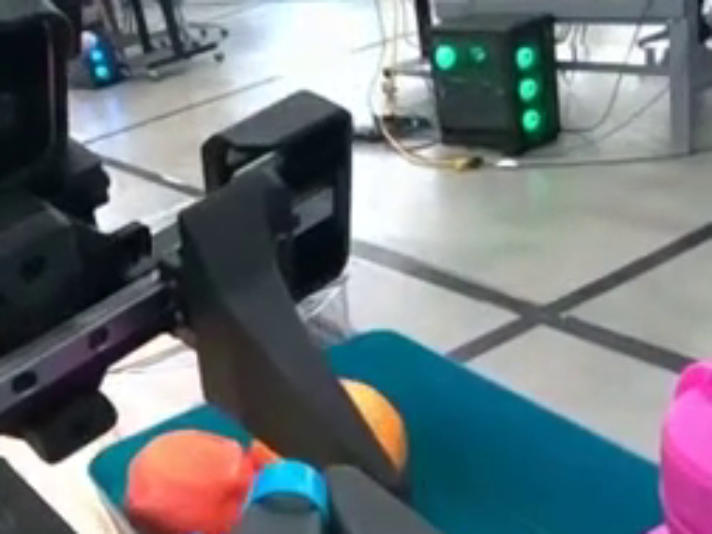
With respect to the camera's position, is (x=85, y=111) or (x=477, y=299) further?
(x=85, y=111)

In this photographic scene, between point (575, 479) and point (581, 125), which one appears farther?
point (581, 125)

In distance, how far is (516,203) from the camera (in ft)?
10.510

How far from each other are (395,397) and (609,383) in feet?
5.556

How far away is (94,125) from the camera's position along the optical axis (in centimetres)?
517.8

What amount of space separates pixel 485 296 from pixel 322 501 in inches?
99.04

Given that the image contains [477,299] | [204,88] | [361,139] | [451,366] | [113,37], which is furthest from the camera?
[113,37]

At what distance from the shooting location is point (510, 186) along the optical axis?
3360 millimetres

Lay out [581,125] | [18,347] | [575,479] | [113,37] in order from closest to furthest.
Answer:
[18,347]
[575,479]
[581,125]
[113,37]

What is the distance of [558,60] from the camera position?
11.956 feet

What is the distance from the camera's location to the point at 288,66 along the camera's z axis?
5.217 meters

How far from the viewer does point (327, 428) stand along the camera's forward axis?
0.170 meters

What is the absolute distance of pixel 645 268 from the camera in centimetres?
259.1

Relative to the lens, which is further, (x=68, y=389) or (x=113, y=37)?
(x=113, y=37)

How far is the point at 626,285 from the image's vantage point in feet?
8.268

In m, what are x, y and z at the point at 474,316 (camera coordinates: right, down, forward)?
(0.305, 0.135, 2.491)

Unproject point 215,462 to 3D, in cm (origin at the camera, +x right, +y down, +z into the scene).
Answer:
(-6.6, 9.2, 41.8)

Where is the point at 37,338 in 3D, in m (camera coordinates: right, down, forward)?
(-0.068, 0.015, 0.188)

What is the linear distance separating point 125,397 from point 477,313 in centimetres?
194.0

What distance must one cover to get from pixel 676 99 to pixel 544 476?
125.52 inches

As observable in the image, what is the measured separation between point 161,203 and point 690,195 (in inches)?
77.75

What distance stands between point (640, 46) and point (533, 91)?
0.421m

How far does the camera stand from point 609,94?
386.4 cm
